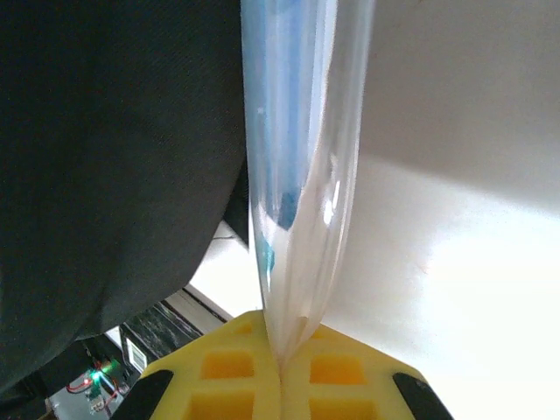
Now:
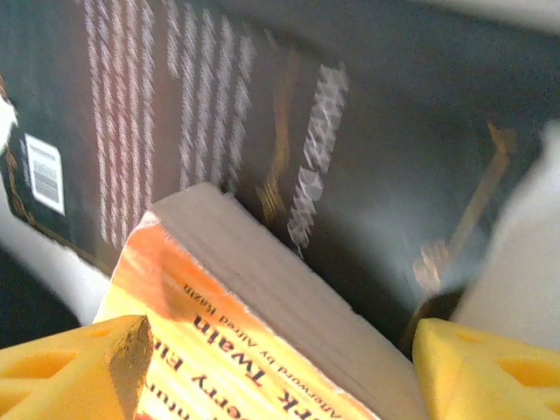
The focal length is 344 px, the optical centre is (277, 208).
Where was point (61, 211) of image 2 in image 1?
out of view
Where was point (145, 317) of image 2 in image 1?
moved
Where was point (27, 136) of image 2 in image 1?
out of view
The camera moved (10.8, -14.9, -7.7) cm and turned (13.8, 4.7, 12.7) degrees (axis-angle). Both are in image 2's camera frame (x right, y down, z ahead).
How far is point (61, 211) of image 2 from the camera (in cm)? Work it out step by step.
Match in image 1: out of view, so can't triangulate
Estimated depth ≈ 15.9 cm
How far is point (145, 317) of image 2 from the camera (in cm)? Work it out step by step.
Match in image 1: it moved, so can't triangulate
Estimated depth ≈ 9.1 cm
